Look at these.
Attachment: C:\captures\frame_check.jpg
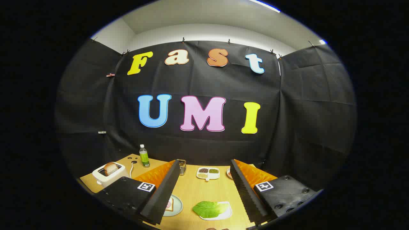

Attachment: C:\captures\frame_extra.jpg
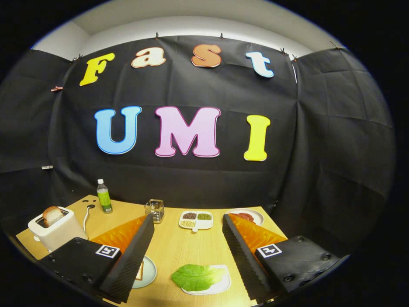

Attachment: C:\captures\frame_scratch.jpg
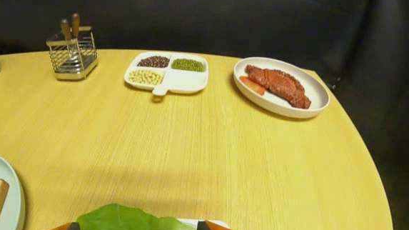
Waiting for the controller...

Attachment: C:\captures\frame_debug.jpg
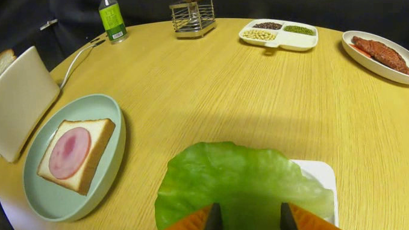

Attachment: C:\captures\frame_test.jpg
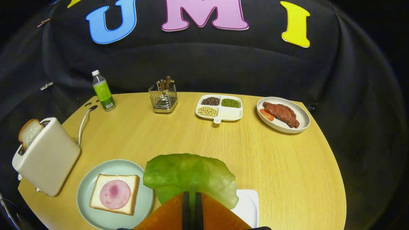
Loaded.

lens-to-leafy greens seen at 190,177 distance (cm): 14.0
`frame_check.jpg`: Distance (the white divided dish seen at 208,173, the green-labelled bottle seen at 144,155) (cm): 48.4
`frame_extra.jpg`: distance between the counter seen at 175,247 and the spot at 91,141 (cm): 84.7
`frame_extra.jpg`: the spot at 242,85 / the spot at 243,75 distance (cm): 10.0
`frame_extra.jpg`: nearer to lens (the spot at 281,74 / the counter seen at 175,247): counter seen at 175,247
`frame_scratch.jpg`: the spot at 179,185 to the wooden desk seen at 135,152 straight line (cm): 7.8
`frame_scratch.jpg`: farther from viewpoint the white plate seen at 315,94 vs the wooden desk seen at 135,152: white plate
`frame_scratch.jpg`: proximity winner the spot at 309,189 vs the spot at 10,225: spot at 10,225
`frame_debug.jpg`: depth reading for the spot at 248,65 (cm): 30.7
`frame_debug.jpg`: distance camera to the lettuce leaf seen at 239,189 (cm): 14.0
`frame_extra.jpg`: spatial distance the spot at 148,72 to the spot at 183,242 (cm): 105.1
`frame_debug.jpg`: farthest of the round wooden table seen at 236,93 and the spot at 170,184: round wooden table seen at 236,93
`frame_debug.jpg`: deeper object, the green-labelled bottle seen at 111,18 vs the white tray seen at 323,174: green-labelled bottle
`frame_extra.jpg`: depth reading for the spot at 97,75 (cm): 65.9
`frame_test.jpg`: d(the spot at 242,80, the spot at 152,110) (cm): 42.6
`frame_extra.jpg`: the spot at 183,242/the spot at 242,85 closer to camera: spot at 183,242
